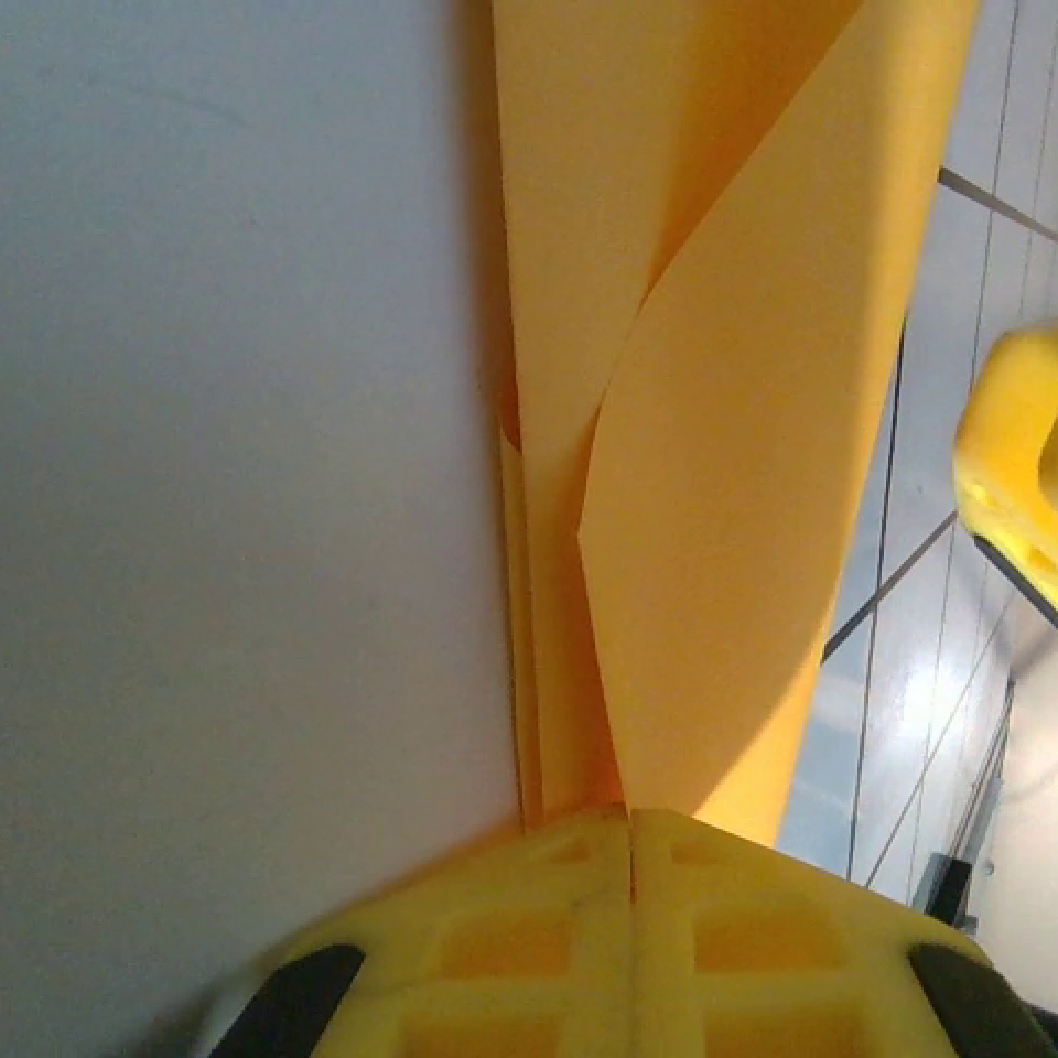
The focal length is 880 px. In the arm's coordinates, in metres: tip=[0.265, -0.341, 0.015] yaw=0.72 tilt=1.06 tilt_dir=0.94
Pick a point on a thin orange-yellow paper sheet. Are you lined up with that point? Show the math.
Thin orange-yellow paper sheet: at (724, 164)
Spot straight below the gripper: (554, 827)
Gap right in the image ≈ 0.033 m
Gap up in the image ≈ 0.073 m
Image right, in the arm's axes = (cos(yaw), sin(yaw)) = (cos(0.72), sin(0.72)) = (0.752, 0.659)
Image up, in the arm's axes = (-sin(yaw), cos(yaw)) = (-0.659, 0.752)
Move = gap right × image right + gap up × image up = 0.033 × (0.752, 0.659) + 0.073 × (-0.659, 0.752) = (-0.023, 0.077) m
Target = tip + move = (0.265, -0.341) + (-0.023, 0.077) = (0.242, -0.264) m
Distance to move = √((-0.023)² + 0.077²) = 0.080 m
Lined up (within 0.02 m)? 0.080 ≥ 0.02, so no
